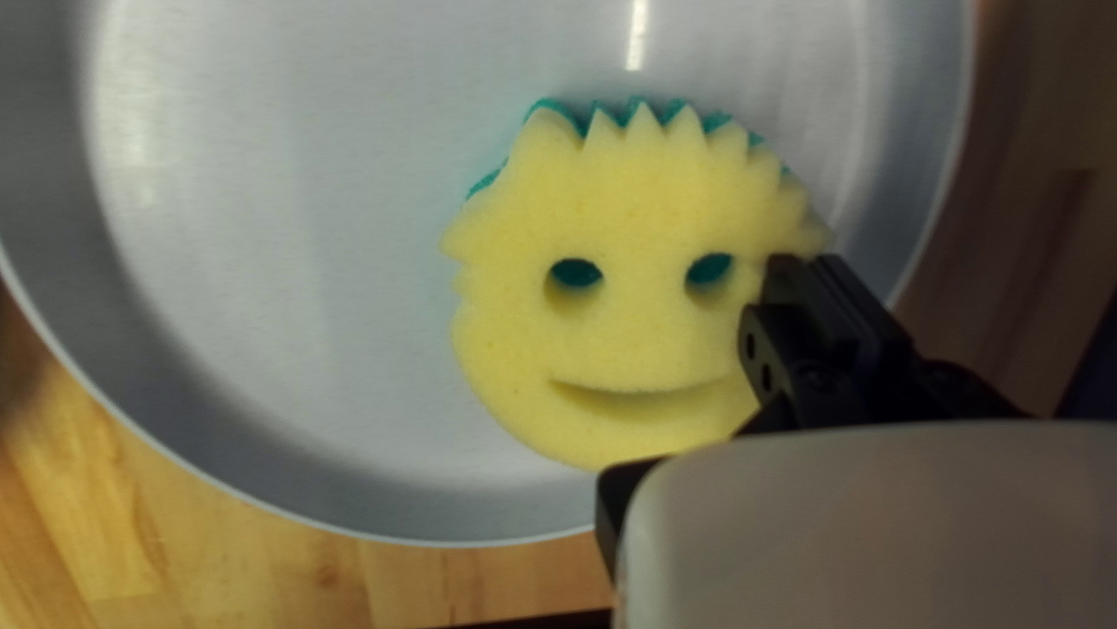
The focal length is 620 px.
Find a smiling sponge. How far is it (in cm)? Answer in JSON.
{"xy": [611, 239], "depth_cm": 14.8}
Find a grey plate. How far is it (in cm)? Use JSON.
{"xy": [253, 140], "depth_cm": 16.6}
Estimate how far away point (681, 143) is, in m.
0.140
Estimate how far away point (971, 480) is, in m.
0.071
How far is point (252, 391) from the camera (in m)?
0.201
